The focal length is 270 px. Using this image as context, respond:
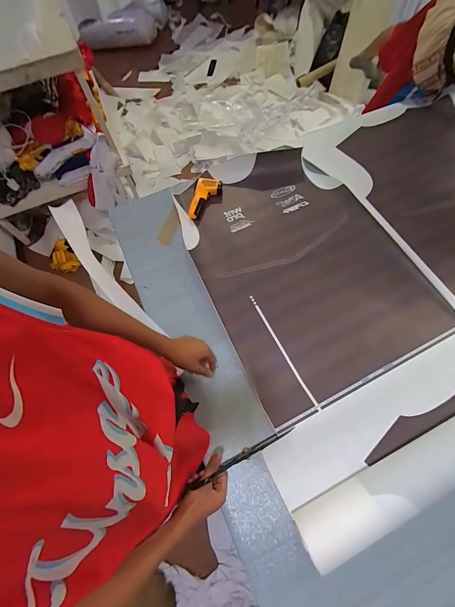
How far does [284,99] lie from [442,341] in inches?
85.89

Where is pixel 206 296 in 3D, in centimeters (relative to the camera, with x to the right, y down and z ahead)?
(-5.6, -1.8, 73.6)

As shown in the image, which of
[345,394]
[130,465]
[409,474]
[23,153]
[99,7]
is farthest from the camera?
[99,7]

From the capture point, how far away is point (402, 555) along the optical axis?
0.532 metres

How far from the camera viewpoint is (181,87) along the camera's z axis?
7.554 feet

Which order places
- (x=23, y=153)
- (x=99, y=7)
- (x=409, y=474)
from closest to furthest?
(x=409, y=474), (x=23, y=153), (x=99, y=7)

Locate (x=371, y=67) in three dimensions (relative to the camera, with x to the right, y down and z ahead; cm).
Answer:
(86.8, -142.2, 165.3)

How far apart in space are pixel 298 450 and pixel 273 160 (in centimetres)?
83.0

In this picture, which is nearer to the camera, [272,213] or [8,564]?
[8,564]

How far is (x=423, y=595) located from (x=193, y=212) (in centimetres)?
98.6

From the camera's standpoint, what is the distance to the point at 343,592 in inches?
20.08

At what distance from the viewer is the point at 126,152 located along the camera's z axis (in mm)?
1894

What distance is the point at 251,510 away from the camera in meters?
0.559

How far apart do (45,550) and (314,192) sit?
95.6 cm

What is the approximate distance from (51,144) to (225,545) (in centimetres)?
189.6

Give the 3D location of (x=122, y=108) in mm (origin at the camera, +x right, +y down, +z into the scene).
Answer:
(-789, -1462, 2061)

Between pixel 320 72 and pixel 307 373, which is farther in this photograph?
pixel 320 72

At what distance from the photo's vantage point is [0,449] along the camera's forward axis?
0.567 ft

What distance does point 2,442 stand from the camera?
17.5 centimetres

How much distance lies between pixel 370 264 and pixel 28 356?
2.547 ft

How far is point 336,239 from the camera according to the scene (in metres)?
0.797

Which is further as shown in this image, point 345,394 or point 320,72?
point 320,72

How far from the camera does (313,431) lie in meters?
0.607
